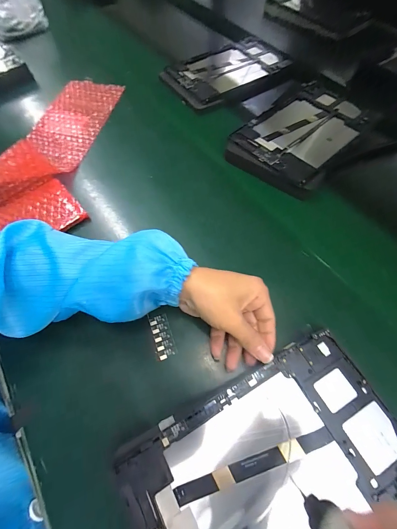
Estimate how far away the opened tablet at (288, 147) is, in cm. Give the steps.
Edge pixels: (335, 95), (256, 177)
Physical size ~ 19.3 cm
Apparent size = sqrt((335 - 256)**2 + (177 - 95)**2) = 114 px
Focal length ~ 250 px
Distance from the camera = focal length * physical size / apparent size = 250 * 19.3 / 114 = 42.3 cm
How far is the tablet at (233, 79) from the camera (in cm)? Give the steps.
Edge pixels: (176, 92), (285, 54)
Physical size ~ 24.5 cm
Apparent size = sqrt((285 - 176)**2 + (92 - 54)**2) = 115 px
Distance from the camera = focal length * physical size / apparent size = 250 * 24.5 / 115 = 53.3 cm
